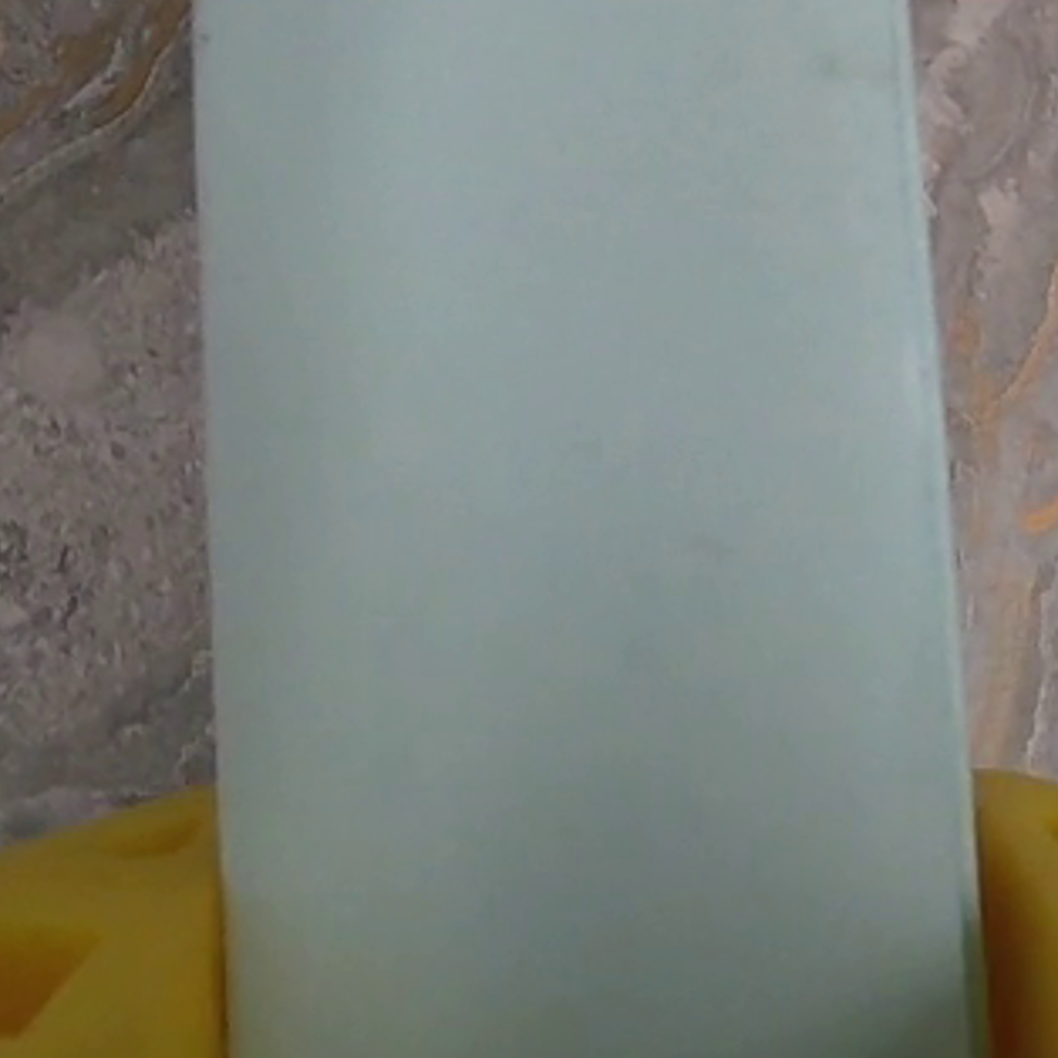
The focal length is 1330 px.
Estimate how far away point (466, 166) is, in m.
0.073
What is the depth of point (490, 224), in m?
0.073
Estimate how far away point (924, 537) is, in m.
0.071
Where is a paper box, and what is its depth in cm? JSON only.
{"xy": [567, 389], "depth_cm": 7.2}
